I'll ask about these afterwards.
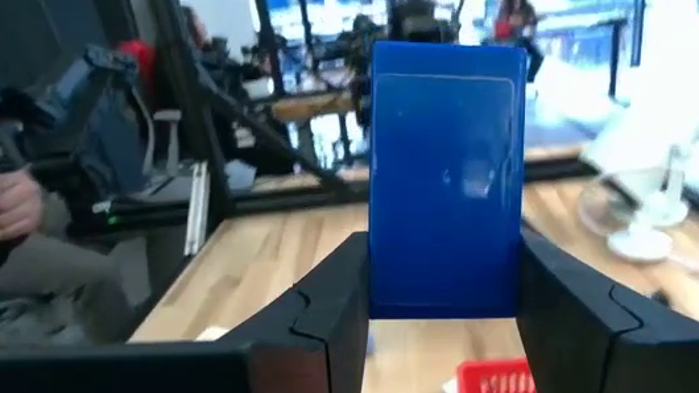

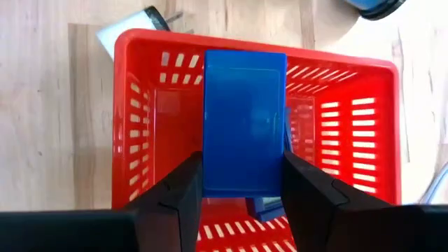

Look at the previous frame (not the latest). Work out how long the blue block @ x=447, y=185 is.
64 millimetres
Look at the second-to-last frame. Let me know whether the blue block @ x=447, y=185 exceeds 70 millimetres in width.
No
